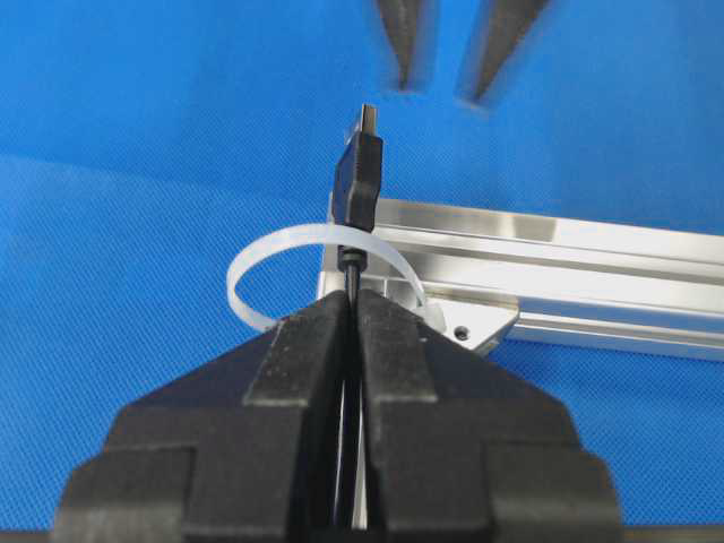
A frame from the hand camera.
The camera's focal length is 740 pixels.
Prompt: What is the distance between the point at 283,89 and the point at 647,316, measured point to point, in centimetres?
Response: 15.2 cm

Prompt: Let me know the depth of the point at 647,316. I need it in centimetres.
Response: 20.6 cm

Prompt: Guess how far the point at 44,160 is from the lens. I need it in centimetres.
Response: 24.9 cm

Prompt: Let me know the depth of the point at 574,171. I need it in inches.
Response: 10.4 in

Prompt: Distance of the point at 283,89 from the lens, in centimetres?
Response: 27.3 cm

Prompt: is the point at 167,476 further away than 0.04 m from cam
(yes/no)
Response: yes

